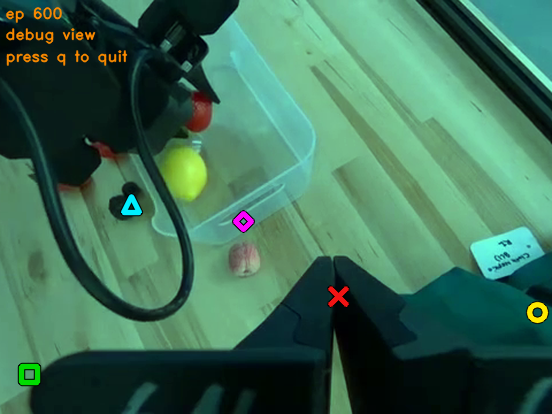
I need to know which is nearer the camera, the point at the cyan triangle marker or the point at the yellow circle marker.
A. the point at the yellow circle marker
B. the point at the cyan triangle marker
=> A
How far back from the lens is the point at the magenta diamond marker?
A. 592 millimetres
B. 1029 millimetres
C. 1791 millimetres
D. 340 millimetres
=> D
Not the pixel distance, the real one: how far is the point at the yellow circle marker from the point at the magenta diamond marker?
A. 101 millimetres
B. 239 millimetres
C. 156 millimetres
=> B
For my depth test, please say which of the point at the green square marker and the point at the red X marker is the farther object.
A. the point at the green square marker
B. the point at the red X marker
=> A
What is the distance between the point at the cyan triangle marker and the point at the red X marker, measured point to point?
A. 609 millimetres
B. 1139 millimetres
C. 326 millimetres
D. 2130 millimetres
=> C
